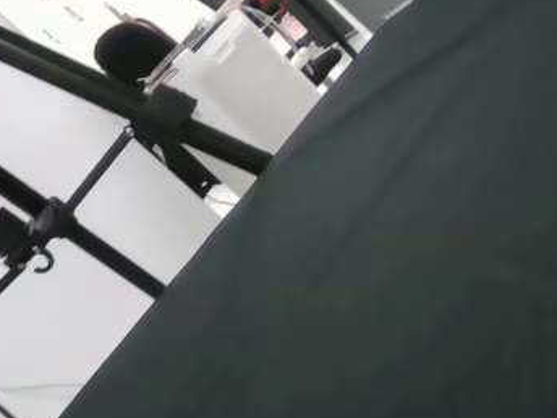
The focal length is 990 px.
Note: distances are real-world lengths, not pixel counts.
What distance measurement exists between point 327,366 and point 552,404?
0.126 m

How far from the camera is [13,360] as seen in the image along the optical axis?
2267 mm

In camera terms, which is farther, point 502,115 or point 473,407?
point 502,115

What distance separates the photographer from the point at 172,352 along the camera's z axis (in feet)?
1.660

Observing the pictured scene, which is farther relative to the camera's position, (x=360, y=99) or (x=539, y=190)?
(x=360, y=99)

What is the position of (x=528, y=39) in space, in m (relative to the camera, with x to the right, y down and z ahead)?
(0.108, -0.073, 0.425)

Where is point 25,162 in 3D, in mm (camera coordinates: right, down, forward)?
(-588, -105, 2410)

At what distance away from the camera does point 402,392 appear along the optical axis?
0.262m

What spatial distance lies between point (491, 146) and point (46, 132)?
7.220ft

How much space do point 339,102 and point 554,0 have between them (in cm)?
24.7

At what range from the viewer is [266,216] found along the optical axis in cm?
58.3

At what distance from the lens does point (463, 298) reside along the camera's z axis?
0.905ft

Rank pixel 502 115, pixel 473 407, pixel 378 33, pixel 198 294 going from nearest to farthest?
pixel 473 407
pixel 502 115
pixel 198 294
pixel 378 33

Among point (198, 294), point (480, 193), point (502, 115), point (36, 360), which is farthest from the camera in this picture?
point (36, 360)

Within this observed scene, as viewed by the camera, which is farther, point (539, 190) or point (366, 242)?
point (366, 242)

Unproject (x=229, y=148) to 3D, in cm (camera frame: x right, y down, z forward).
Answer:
(-3.7, -4.6, 75.9)

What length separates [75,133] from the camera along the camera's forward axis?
2499 mm

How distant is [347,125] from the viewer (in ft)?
1.953

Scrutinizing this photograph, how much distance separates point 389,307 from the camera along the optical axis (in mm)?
316

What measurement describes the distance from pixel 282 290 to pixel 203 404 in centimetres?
6.3

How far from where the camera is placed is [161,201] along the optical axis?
296.2 centimetres

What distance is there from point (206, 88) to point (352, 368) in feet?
8.264

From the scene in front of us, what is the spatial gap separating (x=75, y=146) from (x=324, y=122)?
74.86 inches
